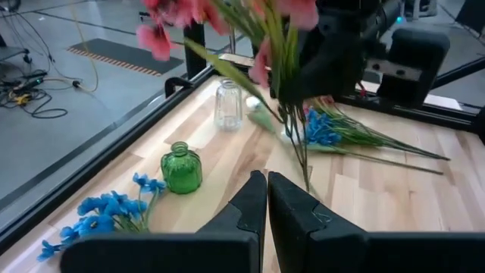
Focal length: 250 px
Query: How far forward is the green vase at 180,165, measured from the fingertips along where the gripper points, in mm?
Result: 259 millimeters
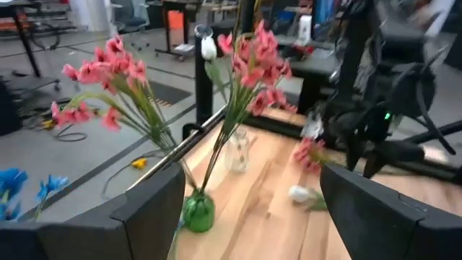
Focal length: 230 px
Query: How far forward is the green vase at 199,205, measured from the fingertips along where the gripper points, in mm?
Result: 279 millimeters
